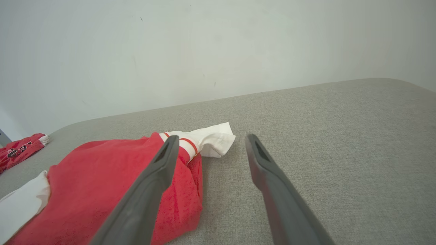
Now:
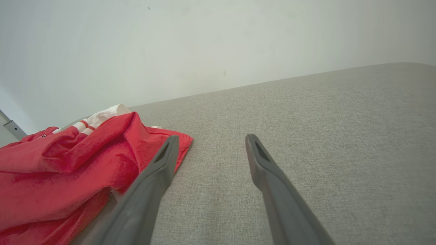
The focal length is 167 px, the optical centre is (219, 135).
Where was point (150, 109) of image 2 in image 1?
[139, 118]
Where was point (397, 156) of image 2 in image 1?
[366, 167]
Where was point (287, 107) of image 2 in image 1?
[270, 120]
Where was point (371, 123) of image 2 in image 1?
[345, 136]
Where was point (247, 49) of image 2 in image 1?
[236, 62]
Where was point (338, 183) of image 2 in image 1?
[312, 193]
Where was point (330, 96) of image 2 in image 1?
[310, 109]
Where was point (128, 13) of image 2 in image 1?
[120, 23]
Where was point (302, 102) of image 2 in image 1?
[285, 115]
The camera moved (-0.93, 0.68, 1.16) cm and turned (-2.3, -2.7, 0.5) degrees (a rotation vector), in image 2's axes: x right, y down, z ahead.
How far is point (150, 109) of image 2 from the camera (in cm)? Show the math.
In image 1: (139, 118)
Lens distortion: small
Corrected for the turn = (139, 118) rotated by (2.3, 2.7, -0.5) degrees = (148, 112)
Shift in y = 112 - 109 = 3 px, too small to triangulate
Depth by eye ≈ 44.6 cm
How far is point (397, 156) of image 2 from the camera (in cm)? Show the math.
In image 1: (366, 167)
Lens distortion: too large to triangulate
Depth by eye ≈ 16.7 cm
